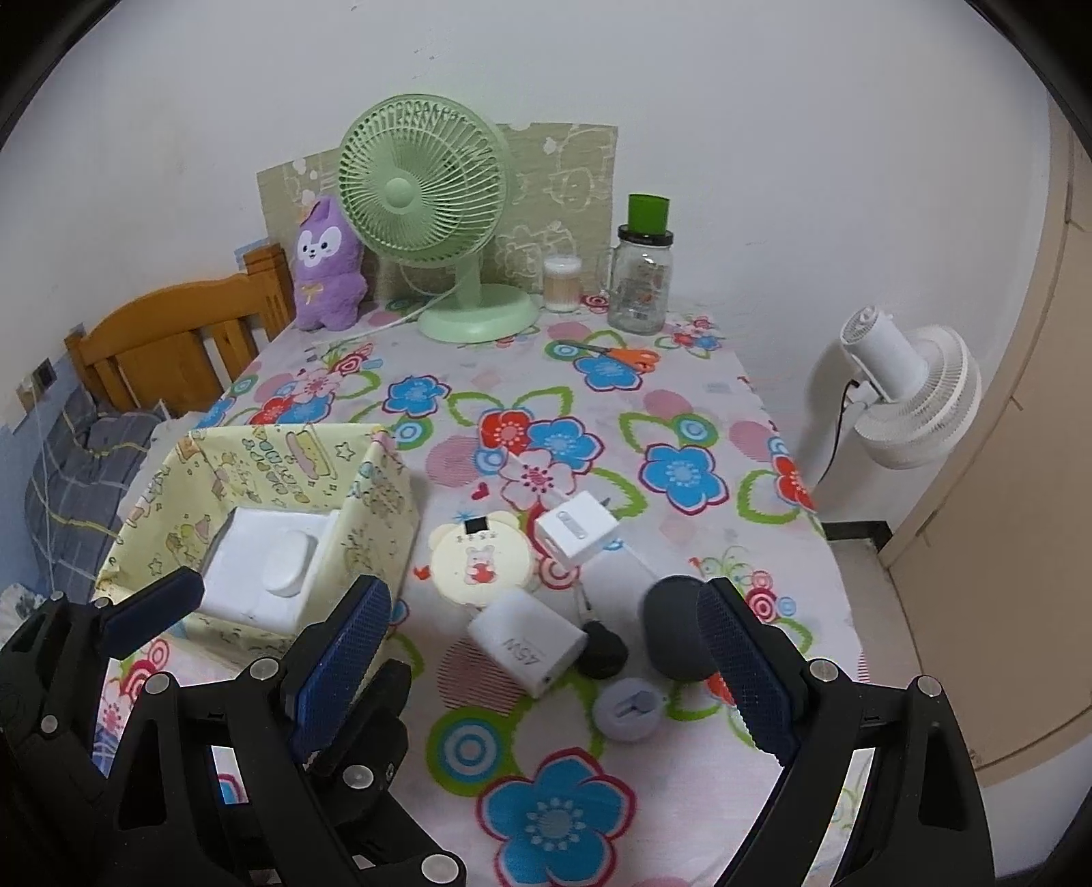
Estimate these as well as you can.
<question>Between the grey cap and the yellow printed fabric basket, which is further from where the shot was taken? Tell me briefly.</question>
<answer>Probably the yellow printed fabric basket.</answer>
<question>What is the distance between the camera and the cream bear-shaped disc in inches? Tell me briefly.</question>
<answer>Roughly 11.1 inches.</answer>
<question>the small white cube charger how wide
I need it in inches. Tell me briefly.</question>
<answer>2.0 inches</answer>
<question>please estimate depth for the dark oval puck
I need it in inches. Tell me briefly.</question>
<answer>About 9.0 inches from the camera.</answer>
